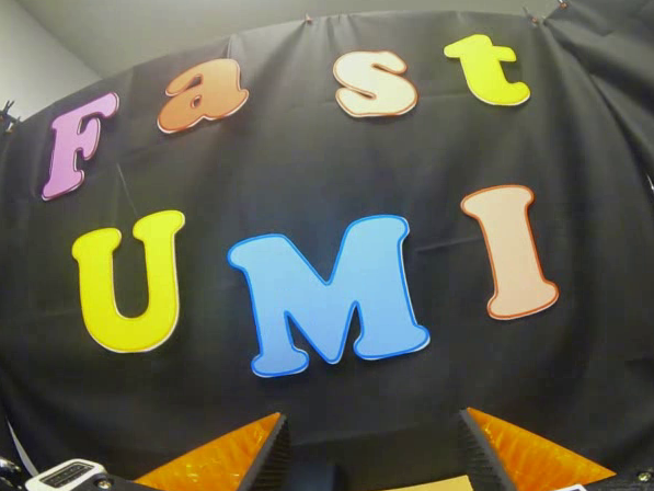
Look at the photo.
Prompt: does the camera sit more than 1 m from the spot at pixel [449, 143]
(yes/no)
Response: No.

Prompt: I need to know: is the spot at pixel [516, 144] over 2 m from the camera? (yes/no)
Response: No.

Prompt: Need depth of the spot at pixel [517, 373] from the camera.
Response: About 0.592 m.

Prompt: Is it the case that the spot at pixel [490, 81] lies farther from the camera than the spot at pixel [130, 388]? (yes/no)
Response: Yes.

Prompt: I'd like to know the distance between the spot at pixel [130, 388] and the spot at pixel [432, 100].
Response: About 1.001 m.

